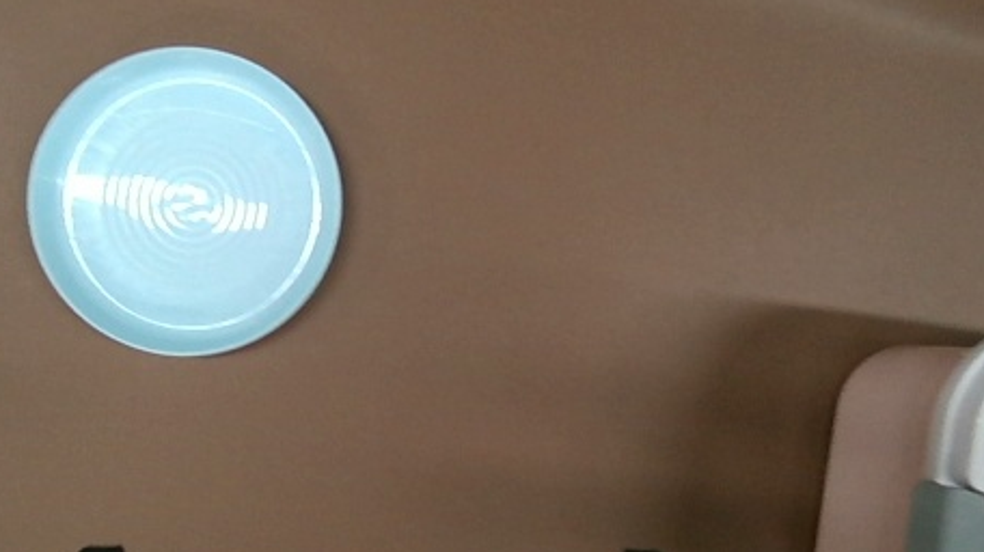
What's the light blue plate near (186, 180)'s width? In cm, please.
18.4 centimeters
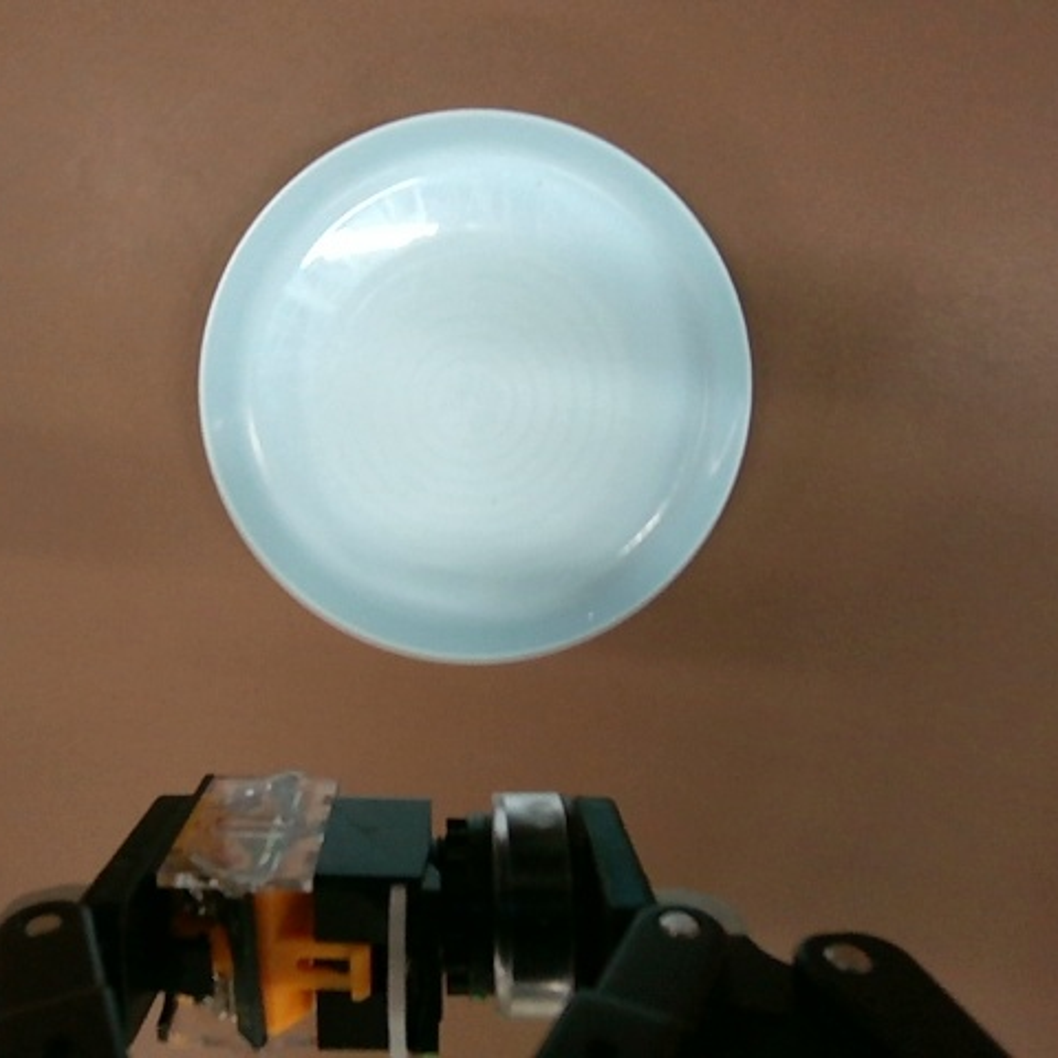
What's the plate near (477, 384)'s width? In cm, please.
18.4 centimeters
